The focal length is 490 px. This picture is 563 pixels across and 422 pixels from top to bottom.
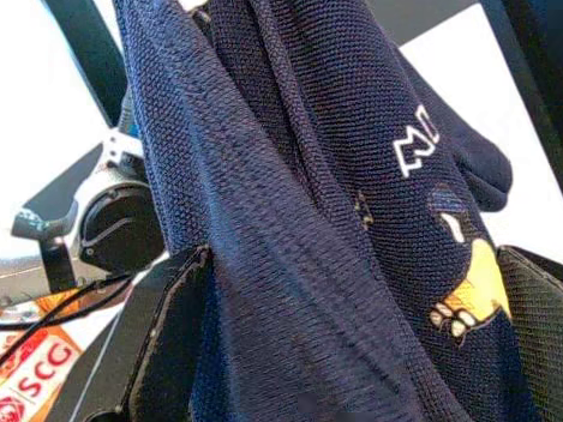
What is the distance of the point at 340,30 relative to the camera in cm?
11.0

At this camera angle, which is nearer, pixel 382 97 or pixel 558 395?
pixel 558 395

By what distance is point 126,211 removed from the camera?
0.336m

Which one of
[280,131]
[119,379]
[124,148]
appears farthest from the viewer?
[124,148]

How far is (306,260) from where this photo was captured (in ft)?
0.295

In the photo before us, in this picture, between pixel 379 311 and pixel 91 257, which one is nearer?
pixel 379 311

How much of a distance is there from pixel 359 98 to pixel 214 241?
0.156 feet

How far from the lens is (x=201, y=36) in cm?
9.7

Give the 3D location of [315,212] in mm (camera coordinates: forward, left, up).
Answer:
(93, -7, 0)

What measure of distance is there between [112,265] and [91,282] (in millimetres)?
24

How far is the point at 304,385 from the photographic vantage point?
0.095 meters

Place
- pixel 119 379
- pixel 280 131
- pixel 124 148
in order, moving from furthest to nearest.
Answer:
pixel 124 148, pixel 280 131, pixel 119 379

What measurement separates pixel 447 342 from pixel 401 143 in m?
0.048

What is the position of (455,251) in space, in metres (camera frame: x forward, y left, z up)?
(0.111, -0.041, -0.009)

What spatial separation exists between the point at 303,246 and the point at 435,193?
1.79 inches

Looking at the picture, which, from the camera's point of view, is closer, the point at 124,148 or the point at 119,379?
the point at 119,379

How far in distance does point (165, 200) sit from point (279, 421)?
5.4cm

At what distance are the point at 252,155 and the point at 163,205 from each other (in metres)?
0.034

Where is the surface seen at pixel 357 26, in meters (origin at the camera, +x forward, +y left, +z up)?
(0.111, -0.018, 0.043)

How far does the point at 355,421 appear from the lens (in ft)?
0.288

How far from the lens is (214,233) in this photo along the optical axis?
0.104 meters

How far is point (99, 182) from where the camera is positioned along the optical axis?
327 millimetres

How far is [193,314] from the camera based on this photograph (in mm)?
98
